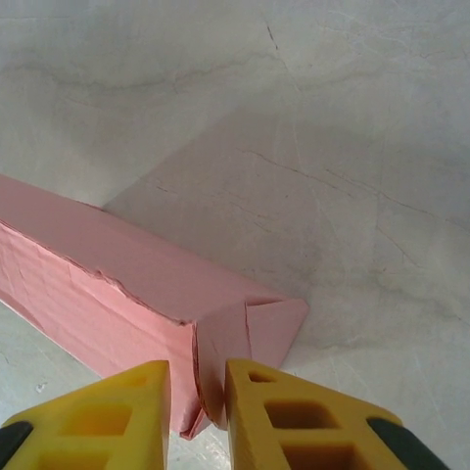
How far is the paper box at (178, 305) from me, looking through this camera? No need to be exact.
4in.

